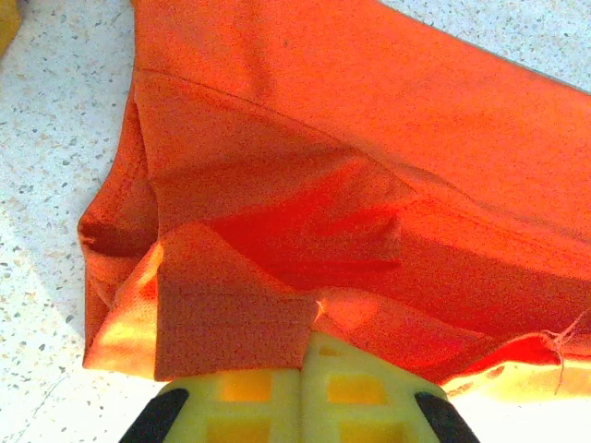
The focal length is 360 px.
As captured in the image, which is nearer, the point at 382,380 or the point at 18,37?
the point at 382,380

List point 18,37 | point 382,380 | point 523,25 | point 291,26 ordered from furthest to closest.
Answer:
1. point 523,25
2. point 291,26
3. point 18,37
4. point 382,380

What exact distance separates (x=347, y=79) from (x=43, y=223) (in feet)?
0.627

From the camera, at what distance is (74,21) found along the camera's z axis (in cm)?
18.4

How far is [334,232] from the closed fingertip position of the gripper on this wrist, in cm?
13.5

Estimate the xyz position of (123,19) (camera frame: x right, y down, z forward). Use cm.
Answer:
(-9.2, -10.8, 19.0)

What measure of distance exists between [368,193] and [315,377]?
0.172 meters

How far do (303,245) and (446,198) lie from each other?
108mm

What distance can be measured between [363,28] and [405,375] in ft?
0.731

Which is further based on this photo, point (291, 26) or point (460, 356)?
point (291, 26)

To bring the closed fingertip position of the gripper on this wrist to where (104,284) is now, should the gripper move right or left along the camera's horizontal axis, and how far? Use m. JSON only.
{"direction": "left", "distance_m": 0.095}

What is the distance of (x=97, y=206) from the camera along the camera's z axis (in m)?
0.183

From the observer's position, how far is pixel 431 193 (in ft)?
0.798

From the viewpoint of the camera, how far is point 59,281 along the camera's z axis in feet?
0.610

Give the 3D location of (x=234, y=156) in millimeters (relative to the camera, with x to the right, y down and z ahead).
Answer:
(-35, -37, 206)

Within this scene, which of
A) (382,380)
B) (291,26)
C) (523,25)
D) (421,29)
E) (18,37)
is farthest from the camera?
(523,25)

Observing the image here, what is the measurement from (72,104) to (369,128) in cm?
17.0

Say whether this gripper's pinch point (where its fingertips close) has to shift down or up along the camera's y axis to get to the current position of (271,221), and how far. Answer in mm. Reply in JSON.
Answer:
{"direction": "up", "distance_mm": 34}

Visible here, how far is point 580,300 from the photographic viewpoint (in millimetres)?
273

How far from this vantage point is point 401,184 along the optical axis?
0.235 m

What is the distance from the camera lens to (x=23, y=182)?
0.591ft

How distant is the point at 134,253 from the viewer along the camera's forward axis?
0.182 meters

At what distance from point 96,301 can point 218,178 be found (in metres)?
0.089

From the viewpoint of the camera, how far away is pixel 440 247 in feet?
0.808

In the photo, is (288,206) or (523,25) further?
(523,25)

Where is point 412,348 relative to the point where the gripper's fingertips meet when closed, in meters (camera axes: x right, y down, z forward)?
(0.059, 0.032, 0.092)

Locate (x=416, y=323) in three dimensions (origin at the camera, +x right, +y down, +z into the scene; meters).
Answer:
(0.063, 0.053, 0.185)
